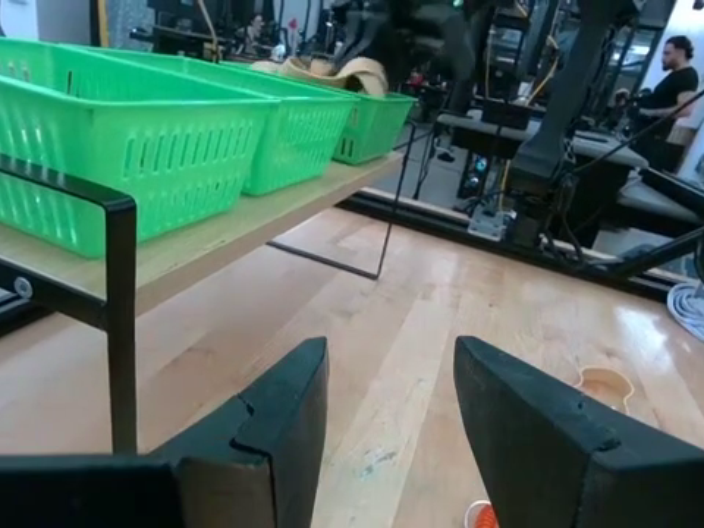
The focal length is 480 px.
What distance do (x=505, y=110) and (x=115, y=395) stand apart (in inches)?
47.25

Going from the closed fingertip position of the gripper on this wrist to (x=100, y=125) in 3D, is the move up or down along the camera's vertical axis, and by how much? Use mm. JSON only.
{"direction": "up", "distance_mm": 61}

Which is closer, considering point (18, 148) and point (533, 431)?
point (533, 431)

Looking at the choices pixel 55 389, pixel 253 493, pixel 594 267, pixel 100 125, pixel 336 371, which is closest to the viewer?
pixel 253 493

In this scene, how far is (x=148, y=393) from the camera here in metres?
0.313

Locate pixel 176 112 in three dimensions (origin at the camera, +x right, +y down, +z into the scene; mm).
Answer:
(-61, -53, 164)

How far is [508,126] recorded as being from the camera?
1.167m

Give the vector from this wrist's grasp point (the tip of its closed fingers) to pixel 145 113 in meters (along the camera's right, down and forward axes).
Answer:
(-0.076, -0.069, 0.043)

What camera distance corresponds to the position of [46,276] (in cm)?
15.3

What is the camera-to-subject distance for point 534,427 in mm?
69

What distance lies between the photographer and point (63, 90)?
260mm

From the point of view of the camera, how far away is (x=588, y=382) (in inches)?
16.70

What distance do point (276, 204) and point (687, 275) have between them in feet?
2.102

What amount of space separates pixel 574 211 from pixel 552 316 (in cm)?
55.6

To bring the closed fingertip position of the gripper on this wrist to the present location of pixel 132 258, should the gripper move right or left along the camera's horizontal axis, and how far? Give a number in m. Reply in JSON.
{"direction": "left", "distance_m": 0.078}

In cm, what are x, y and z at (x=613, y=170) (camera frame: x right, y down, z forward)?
(53.2, -18.9, 96.2)

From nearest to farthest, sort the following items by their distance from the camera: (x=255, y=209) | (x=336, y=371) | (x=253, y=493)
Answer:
(x=253, y=493), (x=255, y=209), (x=336, y=371)

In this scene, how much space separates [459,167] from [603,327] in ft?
2.525

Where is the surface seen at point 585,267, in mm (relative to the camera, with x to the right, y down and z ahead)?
(324, 5, 657)

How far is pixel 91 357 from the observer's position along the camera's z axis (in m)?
0.334

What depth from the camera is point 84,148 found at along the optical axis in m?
0.141

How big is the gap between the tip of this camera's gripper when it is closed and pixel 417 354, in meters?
0.317

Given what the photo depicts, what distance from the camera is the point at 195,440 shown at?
60mm

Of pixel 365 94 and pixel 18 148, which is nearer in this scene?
pixel 18 148

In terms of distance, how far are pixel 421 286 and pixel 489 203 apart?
0.301 metres

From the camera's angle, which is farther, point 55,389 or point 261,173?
point 55,389

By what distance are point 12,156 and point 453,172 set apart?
117.2 cm
